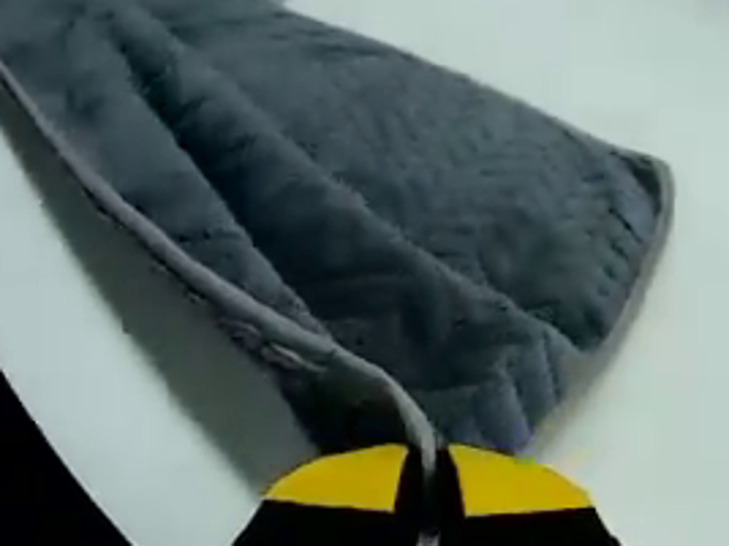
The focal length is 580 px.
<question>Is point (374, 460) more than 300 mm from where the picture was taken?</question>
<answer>No</answer>
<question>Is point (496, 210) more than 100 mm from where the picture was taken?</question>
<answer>Yes</answer>
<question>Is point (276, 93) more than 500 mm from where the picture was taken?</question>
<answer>No</answer>
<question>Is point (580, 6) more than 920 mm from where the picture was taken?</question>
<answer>No</answer>
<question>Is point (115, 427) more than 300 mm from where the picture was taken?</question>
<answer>No</answer>
